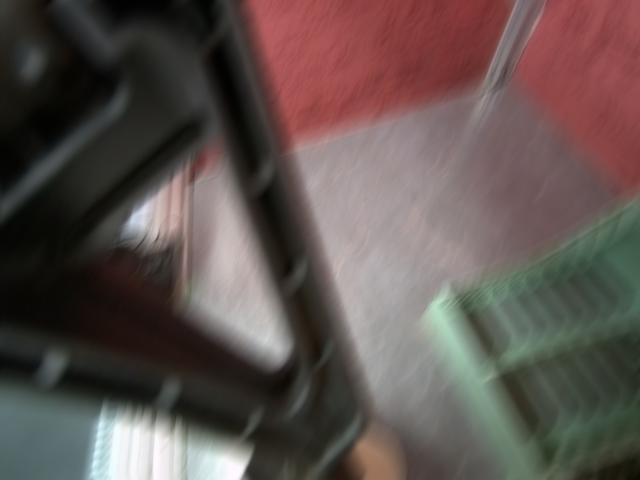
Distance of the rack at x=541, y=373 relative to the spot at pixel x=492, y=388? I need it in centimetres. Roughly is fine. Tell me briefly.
Just about 13 centimeters.
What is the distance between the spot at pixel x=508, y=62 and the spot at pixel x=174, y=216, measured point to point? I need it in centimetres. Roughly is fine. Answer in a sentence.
I'd say 75 centimeters.
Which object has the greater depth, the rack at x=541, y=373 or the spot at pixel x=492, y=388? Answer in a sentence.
The rack at x=541, y=373 lies farther out.
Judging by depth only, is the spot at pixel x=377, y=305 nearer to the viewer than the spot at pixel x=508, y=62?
yes
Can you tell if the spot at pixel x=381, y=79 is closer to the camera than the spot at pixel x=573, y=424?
no
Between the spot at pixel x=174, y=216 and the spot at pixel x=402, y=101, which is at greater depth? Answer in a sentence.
The spot at pixel x=402, y=101 is farther.
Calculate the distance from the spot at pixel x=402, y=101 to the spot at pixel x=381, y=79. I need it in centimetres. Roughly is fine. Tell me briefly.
9 centimeters
